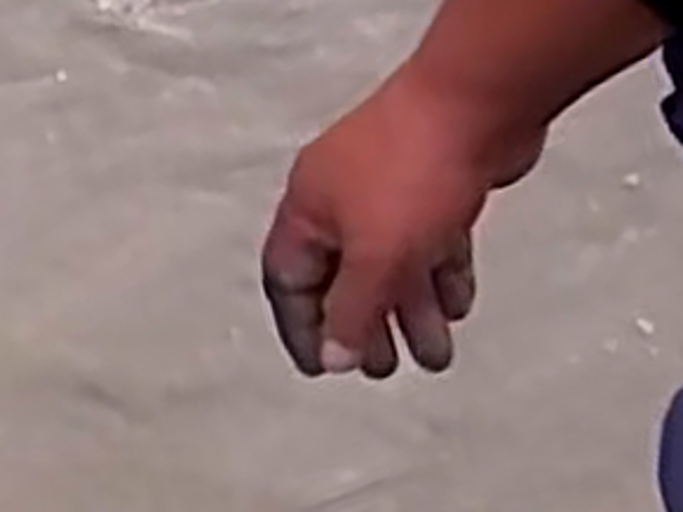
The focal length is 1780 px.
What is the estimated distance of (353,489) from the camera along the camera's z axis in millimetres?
1410

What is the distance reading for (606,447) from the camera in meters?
1.405

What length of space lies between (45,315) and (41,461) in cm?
12.8

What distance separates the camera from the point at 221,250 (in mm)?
1473

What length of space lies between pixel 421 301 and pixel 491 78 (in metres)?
0.136

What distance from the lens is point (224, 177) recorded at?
59.39 inches

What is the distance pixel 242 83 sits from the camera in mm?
1542

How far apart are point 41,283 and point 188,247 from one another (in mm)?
129

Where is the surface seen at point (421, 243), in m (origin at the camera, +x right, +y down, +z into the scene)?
(0.027, -0.004, 0.633)

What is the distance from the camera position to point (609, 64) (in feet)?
2.004

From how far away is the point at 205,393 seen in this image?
1437 mm

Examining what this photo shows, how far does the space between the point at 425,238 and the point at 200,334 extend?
836mm

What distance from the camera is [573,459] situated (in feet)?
4.612

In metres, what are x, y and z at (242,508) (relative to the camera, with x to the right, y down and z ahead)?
(-0.078, 0.200, 1.406)

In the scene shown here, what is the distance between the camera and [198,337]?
145.2cm

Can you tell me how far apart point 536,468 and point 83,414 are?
0.362 m

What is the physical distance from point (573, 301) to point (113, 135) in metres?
0.411

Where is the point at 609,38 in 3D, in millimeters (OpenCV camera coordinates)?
(86, -71, 599)
